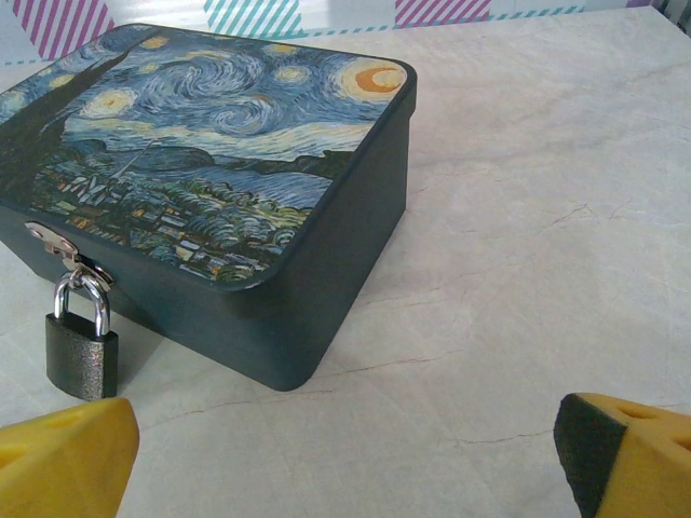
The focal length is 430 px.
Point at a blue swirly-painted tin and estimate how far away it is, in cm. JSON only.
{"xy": [217, 182], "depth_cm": 13.7}
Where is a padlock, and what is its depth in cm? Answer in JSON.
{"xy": [83, 351], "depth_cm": 16.0}
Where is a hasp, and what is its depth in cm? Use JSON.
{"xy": [59, 251], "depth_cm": 14.9}
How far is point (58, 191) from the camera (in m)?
0.14
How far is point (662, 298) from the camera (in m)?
0.18
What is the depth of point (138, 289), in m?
0.15
